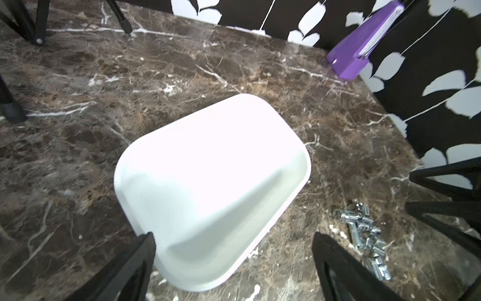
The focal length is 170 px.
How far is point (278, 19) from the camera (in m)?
0.533
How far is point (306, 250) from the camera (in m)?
0.262
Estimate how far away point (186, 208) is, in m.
0.229
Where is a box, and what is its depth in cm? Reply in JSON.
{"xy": [208, 169], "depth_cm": 26.4}
